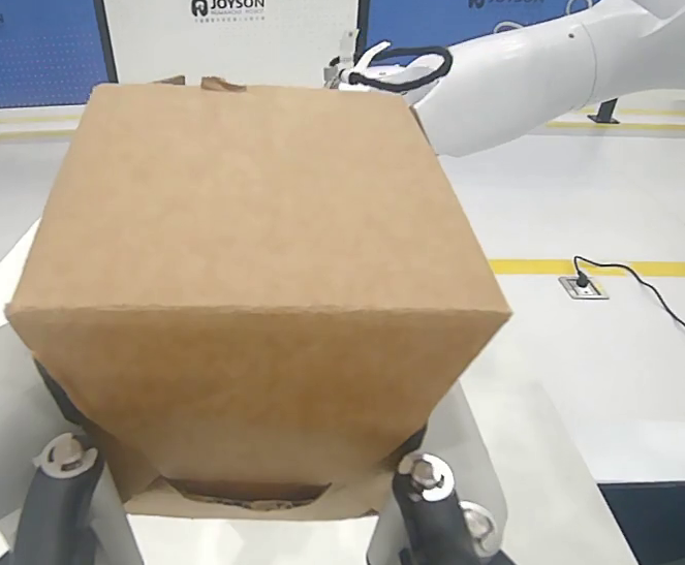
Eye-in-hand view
Looking through the camera, the spot at (163, 69) is about 290 centimetres away.
The front-to-back separation from the spot at (151, 402) back to the spot at (583, 552) is 26 centimetres.
Behind the spot at (312, 159), at a greater camera distance, sits the spot at (528, 393), by 37 centimetres.
Ranking the spot at (596, 456) and the spot at (252, 30) by depth, the farther comes out as the spot at (252, 30).
distance from the spot at (596, 456) to the spot at (528, 393) is roughly 35 centimetres
